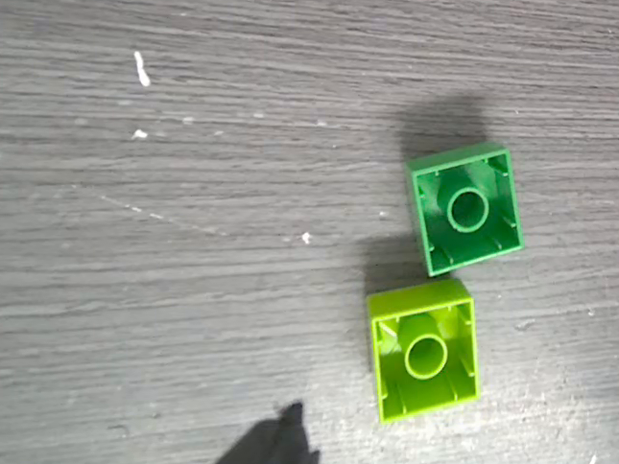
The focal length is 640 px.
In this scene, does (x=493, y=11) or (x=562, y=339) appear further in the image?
(x=562, y=339)

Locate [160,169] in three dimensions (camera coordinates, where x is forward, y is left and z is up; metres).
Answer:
(0.218, 0.041, 0.019)

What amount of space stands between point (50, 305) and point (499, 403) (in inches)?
5.65

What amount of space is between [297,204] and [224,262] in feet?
0.086

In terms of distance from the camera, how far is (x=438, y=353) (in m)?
0.214

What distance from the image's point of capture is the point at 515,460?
245 mm

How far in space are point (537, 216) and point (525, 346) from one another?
0.149ft

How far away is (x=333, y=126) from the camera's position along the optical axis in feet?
0.709

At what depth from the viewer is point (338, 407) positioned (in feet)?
0.779

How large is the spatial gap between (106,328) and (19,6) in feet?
0.293

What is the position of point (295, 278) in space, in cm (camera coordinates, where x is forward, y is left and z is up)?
(22.7, 0.3, -1.3)

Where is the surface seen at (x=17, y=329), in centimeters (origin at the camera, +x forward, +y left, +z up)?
(22.8, 7.5, -2.2)

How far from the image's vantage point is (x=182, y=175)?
0.718 feet

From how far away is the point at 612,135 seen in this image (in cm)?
21.8

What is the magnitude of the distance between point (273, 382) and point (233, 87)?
0.089 metres

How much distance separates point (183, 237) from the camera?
0.223m

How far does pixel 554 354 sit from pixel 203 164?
13.6cm

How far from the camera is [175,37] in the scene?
0.209 meters

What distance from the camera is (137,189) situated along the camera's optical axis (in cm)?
22.0

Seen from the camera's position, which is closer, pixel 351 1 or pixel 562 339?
pixel 351 1
